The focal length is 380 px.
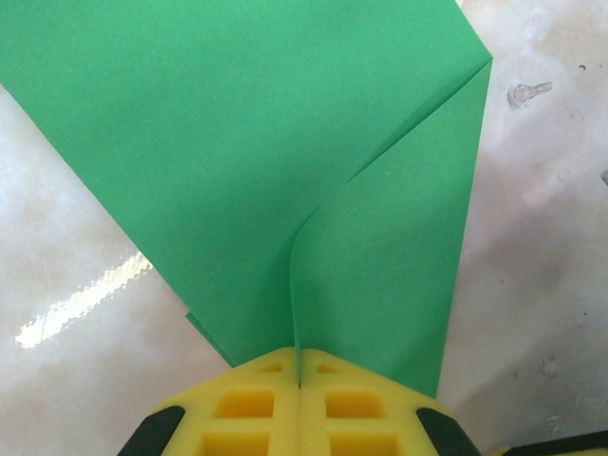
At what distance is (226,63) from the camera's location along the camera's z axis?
8.3 centimetres

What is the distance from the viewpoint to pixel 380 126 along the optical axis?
0.091m

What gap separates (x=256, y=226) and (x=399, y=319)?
4.4cm

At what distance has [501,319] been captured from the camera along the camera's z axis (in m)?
0.105

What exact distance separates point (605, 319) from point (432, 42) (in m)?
0.097

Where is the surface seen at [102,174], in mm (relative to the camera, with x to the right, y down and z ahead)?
(-42, -12, 80)

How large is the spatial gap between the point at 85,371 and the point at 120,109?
0.196 feet

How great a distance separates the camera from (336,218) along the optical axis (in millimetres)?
91

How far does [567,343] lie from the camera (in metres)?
0.110

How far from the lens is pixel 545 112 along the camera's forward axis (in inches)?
3.99

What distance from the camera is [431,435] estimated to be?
0.056 metres

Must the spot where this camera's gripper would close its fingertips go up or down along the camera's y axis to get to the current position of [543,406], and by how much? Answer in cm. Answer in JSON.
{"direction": "down", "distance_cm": 1.8}

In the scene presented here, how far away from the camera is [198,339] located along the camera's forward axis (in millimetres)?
89

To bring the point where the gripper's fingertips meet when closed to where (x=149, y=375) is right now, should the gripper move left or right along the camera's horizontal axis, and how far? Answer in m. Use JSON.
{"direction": "left", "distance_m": 0.036}

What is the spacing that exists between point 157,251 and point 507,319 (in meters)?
0.096

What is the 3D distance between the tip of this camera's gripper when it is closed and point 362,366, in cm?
1.6

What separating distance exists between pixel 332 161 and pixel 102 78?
5.3 cm

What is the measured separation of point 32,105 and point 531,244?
128 millimetres

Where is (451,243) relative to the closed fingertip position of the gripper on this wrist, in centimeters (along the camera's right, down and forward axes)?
(4.0, -3.1, 0.5)

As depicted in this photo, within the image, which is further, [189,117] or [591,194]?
[591,194]

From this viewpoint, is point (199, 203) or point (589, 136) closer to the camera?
point (199, 203)

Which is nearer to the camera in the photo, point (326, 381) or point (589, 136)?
point (326, 381)

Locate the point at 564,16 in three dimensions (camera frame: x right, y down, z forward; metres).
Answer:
(0.072, -0.058, 0.100)

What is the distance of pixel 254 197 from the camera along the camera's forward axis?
86 mm

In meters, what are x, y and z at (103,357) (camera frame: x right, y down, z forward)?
(-0.045, 0.029, 0.086)
